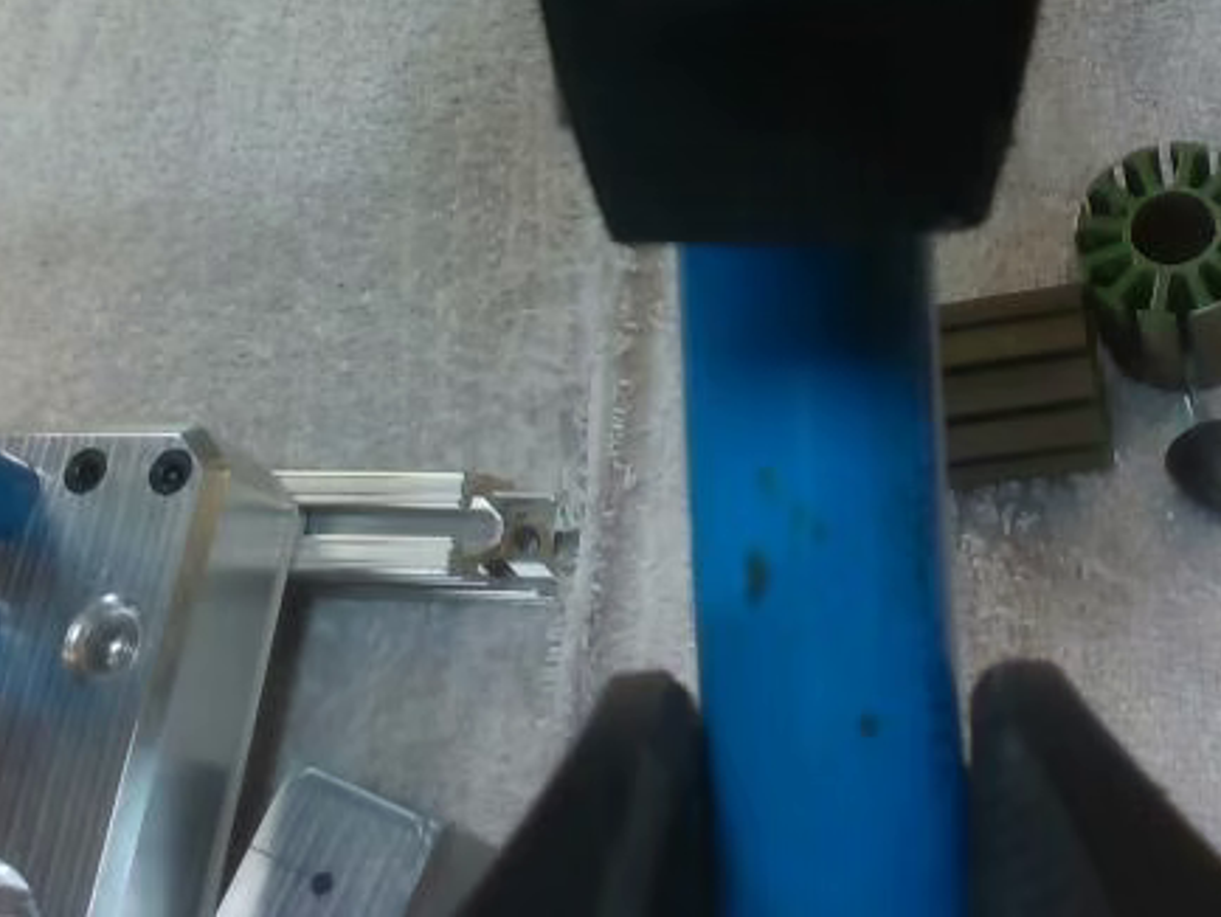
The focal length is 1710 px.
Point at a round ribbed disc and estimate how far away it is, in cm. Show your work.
Pixel: (1180, 220)
Endpoints: (1173, 144), (1181, 386)
Apparent size = √((1181 − 1173)² + (386 − 144)²) = 242 px
True size ≈ 5.2 cm
Depth = focal length × true size ÷ apparent size = 1710 × 5.2 ÷ 242 = 36.7 cm
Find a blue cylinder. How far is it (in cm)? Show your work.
Pixel: (811, 369)
Endpoints: (697, 589), (944, 572)
Apparent size = √((944 − 697)² + (589 − 572)²) = 248 px
True size ≈ 1.4 cm
Depth = focal length × true size ÷ apparent size = 1710 × 1.4 ÷ 248 = 9.7 cm
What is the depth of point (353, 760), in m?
0.395
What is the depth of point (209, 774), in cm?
36.7
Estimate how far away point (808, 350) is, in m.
0.095
